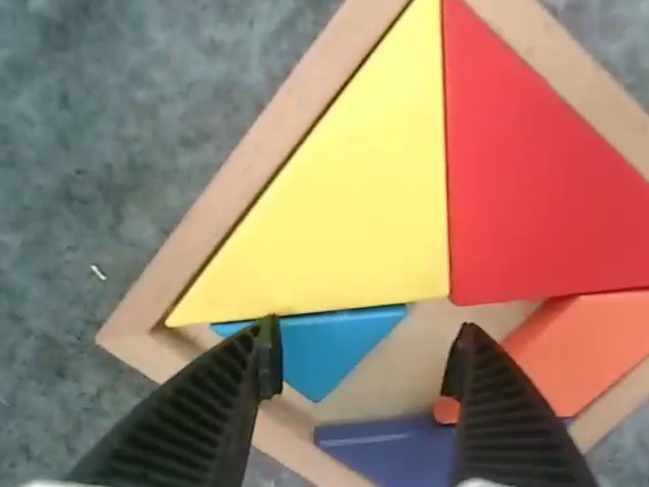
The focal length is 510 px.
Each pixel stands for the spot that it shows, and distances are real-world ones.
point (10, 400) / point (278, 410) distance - 0.08 meters.
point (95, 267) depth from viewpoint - 0.13 meters.
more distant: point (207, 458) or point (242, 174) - Point (242, 174).
